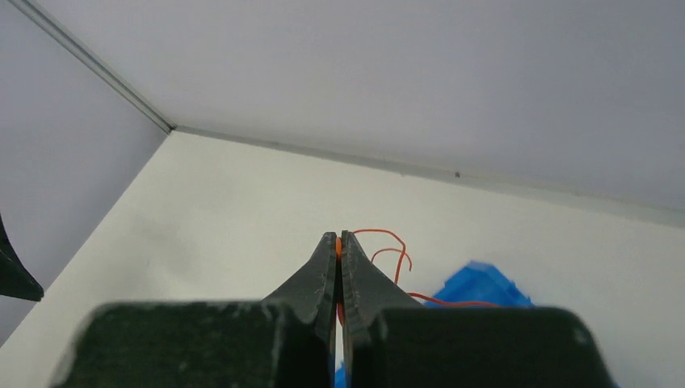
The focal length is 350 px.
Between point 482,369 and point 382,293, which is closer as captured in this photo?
point 482,369

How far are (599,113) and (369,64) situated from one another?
0.251 metres

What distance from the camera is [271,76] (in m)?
0.544

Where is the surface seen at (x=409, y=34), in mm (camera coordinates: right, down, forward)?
(69, -171, 364)

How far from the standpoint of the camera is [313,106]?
1.856 feet

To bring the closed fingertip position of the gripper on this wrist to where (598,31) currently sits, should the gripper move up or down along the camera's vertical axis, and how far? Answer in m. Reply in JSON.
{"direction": "up", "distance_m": 0.152}

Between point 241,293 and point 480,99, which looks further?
point 241,293

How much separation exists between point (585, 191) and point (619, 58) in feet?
0.668

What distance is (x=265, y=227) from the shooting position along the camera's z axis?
0.632 meters

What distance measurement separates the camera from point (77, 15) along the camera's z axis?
0.666 m

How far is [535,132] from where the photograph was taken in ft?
1.314

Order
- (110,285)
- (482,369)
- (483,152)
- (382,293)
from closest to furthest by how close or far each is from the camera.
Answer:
(482,369), (382,293), (483,152), (110,285)

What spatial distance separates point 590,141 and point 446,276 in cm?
22.9

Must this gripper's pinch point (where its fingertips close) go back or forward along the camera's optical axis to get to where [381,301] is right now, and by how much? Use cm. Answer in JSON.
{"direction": "back", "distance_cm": 7.3}

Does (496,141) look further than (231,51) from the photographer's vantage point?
No

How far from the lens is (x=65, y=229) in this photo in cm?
84.5

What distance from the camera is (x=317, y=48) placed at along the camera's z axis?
44.6cm

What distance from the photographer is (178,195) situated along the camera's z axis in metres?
0.788

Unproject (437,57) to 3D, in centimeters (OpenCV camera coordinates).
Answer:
(10.1, -15.0, 37.3)

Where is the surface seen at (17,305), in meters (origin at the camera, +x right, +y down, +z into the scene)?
(-0.750, 0.250, 0.797)

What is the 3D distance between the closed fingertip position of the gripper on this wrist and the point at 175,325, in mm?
119

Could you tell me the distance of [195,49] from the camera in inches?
22.80

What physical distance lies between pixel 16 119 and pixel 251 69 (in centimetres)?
57.8

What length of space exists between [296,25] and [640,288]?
49.0 cm

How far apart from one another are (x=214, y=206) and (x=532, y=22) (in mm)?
624

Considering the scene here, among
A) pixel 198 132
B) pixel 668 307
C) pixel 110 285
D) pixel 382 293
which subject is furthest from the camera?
pixel 198 132

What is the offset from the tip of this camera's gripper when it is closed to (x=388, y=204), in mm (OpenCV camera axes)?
(73, -7, 407)
